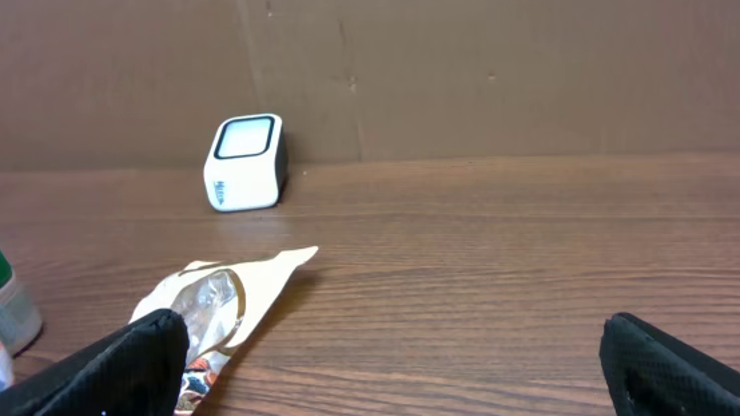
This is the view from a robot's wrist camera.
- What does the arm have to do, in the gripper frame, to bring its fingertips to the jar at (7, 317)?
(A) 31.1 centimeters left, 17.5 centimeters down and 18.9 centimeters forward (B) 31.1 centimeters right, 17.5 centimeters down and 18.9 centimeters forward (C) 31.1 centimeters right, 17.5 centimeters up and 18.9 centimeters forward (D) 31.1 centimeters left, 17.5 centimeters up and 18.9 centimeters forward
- (A) 31.1 centimeters left, 17.5 centimeters down and 18.9 centimeters forward
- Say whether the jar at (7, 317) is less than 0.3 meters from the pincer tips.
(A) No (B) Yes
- (A) No
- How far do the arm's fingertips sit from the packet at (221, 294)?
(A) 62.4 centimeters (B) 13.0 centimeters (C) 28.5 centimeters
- (C) 28.5 centimeters
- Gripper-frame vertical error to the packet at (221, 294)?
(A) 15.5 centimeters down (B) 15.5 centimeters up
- (A) 15.5 centimeters down
